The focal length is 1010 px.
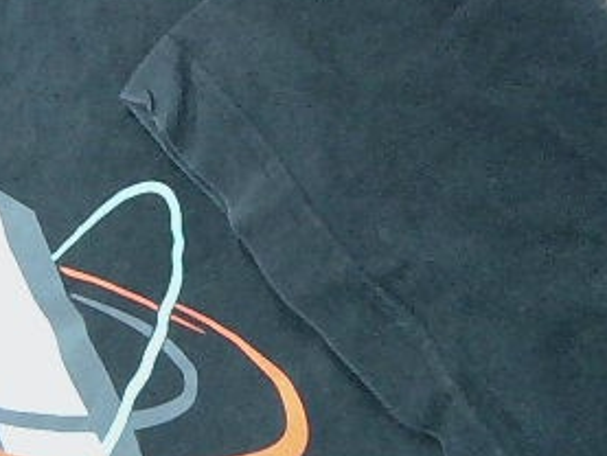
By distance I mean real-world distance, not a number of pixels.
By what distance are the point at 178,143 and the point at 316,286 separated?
6.9 centimetres

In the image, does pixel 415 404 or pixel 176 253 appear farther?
pixel 176 253

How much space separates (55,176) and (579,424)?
190 millimetres

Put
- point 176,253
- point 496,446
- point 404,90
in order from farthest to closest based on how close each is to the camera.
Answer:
point 176,253 > point 404,90 > point 496,446

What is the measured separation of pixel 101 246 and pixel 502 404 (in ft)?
0.479

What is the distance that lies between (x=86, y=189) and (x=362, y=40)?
0.108m

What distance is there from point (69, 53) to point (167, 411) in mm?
124

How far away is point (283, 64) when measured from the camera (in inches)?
11.67

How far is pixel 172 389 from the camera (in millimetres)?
317

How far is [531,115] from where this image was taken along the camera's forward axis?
25.7cm

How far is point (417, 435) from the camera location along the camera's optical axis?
278mm

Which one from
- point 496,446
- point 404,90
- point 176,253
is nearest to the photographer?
point 496,446

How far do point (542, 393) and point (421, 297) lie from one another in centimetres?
4.0

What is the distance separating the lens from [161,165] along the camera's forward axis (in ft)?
1.056

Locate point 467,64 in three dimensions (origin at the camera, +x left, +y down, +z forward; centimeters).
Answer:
(-4.4, -4.3, 26.8)

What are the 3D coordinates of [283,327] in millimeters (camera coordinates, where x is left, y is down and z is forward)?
(6, 29, 301)

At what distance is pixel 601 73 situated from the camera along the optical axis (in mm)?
245

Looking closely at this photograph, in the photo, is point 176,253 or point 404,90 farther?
point 176,253

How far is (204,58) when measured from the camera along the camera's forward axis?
310 mm

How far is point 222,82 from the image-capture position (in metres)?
0.306

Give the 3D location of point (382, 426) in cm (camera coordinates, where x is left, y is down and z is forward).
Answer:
(-2.2, 5.5, 28.4)

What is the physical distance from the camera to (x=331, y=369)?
29.2 cm
